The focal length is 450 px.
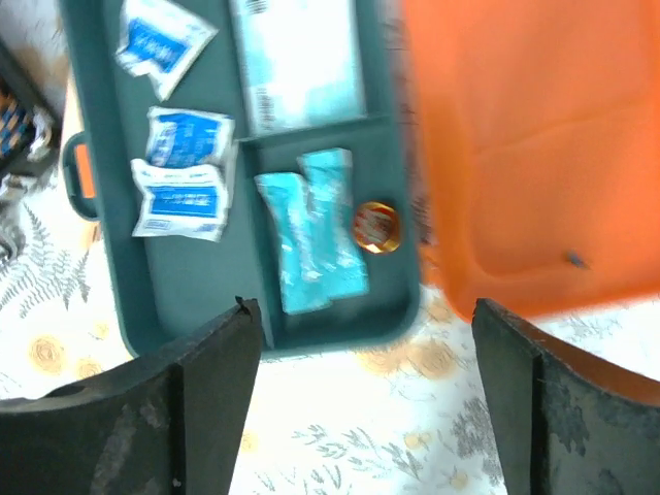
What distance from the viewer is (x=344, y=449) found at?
0.35m

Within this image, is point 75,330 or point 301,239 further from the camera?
point 75,330

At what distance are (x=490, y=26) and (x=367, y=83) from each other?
0.395 ft

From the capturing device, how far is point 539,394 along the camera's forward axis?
0.09 metres

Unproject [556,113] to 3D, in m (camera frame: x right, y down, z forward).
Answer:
(0.155, -0.092, 0.293)

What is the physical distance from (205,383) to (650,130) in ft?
1.07

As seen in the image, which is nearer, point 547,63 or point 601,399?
point 601,399

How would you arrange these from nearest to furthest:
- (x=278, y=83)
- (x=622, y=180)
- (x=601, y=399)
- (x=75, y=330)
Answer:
1. (x=601, y=399)
2. (x=278, y=83)
3. (x=622, y=180)
4. (x=75, y=330)

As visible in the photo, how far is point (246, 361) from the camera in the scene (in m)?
0.13

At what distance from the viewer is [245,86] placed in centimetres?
23.5

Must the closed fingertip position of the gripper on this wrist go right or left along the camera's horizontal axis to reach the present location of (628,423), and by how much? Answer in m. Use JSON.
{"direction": "right", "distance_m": 0.028}

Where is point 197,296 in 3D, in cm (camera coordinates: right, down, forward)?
(-7.2, 2.7, 25.0)

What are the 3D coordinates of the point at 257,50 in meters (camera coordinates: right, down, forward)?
(-0.036, -0.100, 0.231)

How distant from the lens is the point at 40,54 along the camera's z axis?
38.2 cm

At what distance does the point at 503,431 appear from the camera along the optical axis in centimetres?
11.2

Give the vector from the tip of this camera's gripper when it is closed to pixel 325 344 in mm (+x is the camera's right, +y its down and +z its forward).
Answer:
(-14, 29, 78)

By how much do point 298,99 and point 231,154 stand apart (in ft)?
0.15

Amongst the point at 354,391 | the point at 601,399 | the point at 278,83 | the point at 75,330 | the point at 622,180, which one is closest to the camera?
the point at 601,399

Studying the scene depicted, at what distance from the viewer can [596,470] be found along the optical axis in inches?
2.53

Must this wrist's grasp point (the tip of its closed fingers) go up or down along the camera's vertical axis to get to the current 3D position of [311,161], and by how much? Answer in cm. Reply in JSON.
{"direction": "up", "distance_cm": 6.5}

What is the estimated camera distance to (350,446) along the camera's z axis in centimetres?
35.2

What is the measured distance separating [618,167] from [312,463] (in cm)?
32.0

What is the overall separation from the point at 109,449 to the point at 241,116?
199 millimetres

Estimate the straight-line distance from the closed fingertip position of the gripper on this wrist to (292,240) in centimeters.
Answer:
10.2

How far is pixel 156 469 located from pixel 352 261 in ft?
0.56

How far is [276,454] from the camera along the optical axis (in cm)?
36.6

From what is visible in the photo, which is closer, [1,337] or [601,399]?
[601,399]
